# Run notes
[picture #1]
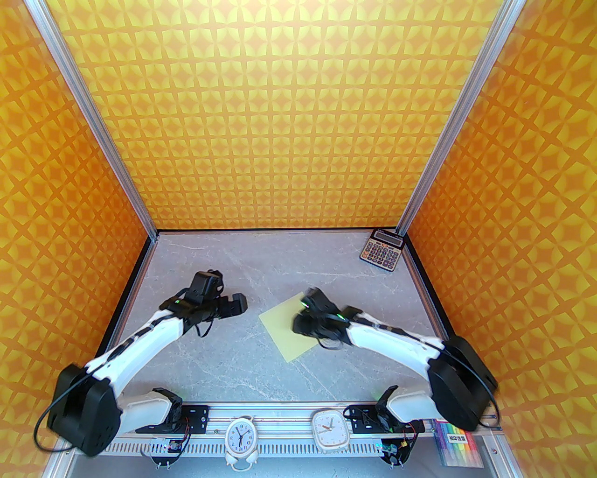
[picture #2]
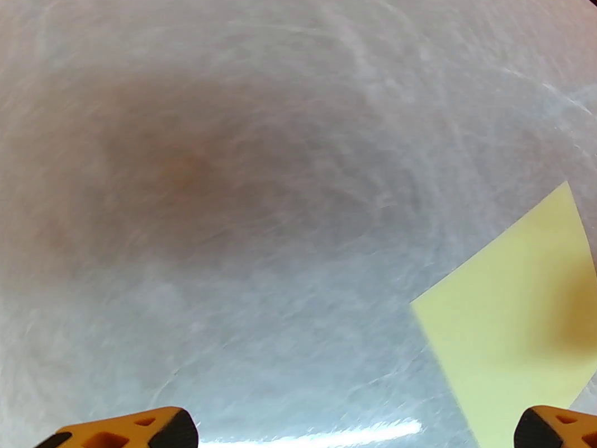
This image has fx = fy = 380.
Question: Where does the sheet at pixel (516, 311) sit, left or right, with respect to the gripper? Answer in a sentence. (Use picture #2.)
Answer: To reach the sheet at pixel (516, 311), the hand has to go right.

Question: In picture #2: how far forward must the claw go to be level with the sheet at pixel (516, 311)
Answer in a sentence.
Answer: Projected onto the approach axis, the distance from the fingertips to the sheet at pixel (516, 311) comes to 14 cm.

